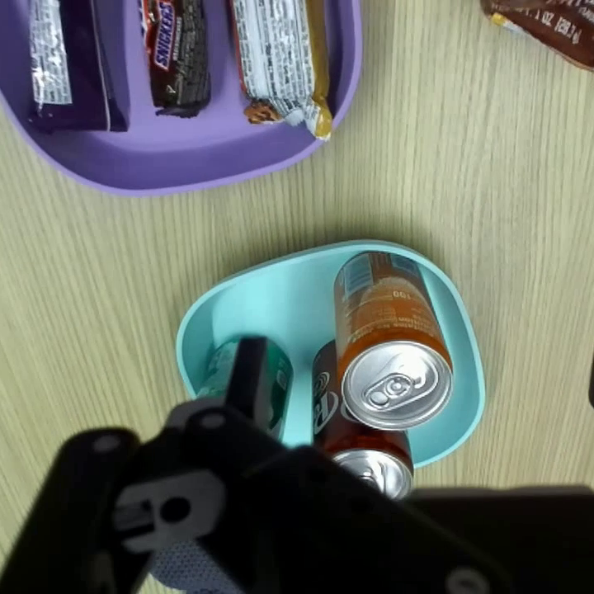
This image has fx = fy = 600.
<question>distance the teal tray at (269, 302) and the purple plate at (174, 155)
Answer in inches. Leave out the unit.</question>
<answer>4.3</answer>
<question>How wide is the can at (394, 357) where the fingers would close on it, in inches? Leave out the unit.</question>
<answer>2.1</answer>
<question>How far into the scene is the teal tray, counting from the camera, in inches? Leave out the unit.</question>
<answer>15.4</answer>
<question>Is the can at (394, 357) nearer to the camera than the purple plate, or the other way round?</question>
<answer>can</answer>
